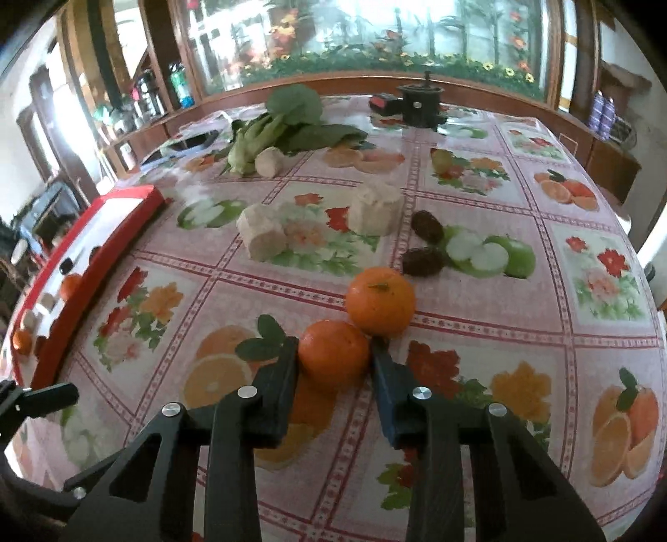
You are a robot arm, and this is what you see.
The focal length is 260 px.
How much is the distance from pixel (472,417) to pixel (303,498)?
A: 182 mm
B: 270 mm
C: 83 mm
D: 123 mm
C
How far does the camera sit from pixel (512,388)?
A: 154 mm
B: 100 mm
B
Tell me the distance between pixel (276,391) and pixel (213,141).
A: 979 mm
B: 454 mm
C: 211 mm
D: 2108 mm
B
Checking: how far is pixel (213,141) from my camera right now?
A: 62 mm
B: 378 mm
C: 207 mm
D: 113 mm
B
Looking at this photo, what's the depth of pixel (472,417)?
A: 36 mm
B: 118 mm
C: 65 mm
C
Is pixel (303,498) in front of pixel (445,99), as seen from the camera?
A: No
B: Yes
B
